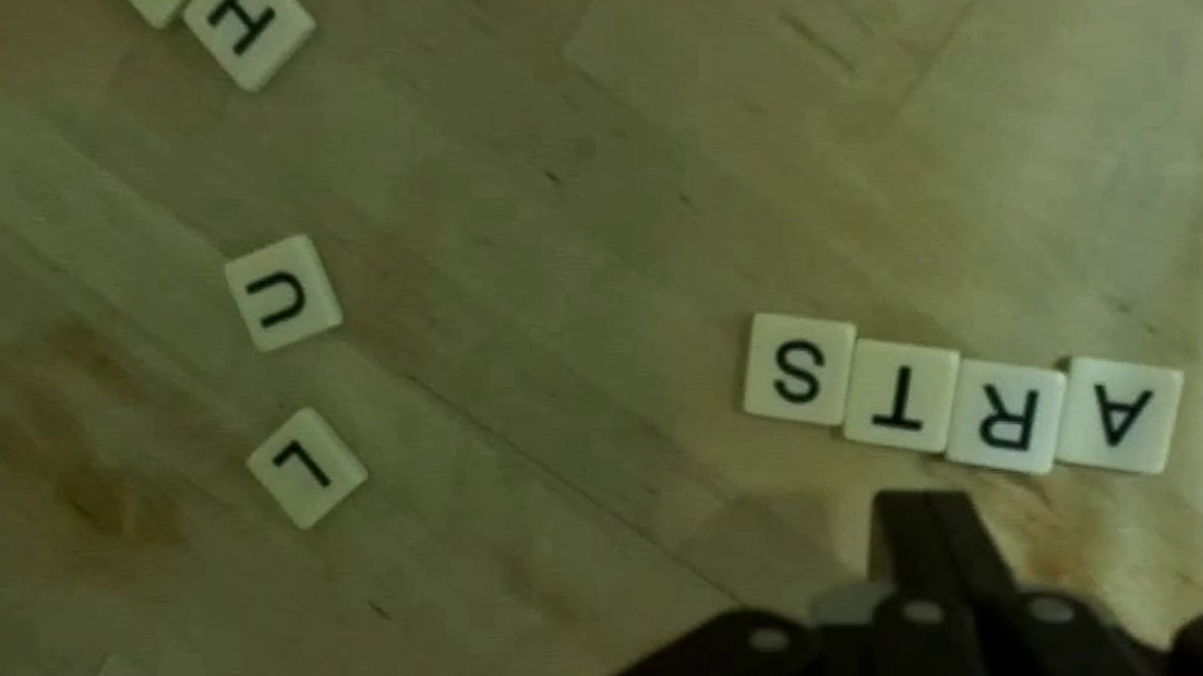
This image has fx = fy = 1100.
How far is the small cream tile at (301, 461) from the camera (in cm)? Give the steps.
Physical size ~ 1.9 cm
Endpoints: (276, 432), (336, 503)
Size in pixels = sqrt((336 - 276)**2 + (503 - 432)**2) = 93 px
Depth = focal length * physical size / size in pixels = 1100 * 1.9 / 93 = 22.5 cm
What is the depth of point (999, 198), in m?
0.19
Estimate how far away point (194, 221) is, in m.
0.22
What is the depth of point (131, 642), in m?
0.25
